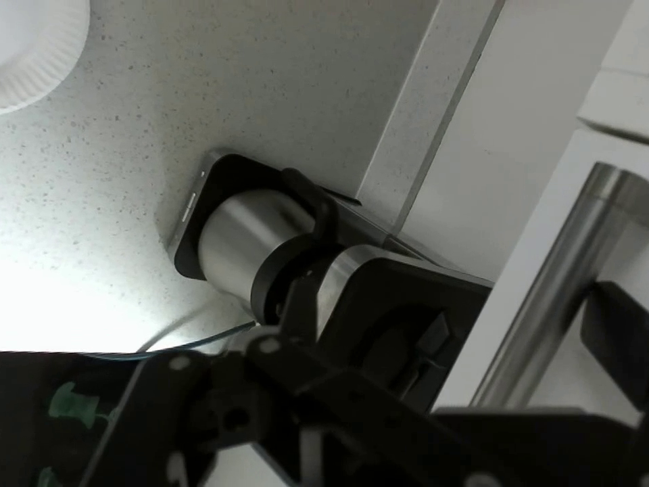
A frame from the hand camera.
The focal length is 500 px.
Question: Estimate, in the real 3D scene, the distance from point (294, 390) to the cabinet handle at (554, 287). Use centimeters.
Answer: About 10.0 centimetres

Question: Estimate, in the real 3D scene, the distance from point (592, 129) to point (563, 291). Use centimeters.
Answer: About 7.6 centimetres

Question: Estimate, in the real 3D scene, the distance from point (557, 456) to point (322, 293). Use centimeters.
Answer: About 33.4 centimetres

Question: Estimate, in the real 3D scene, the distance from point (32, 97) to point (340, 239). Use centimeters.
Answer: About 33.5 centimetres

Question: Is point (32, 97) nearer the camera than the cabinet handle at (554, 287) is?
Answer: No

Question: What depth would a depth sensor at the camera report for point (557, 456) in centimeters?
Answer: About 8.3 centimetres

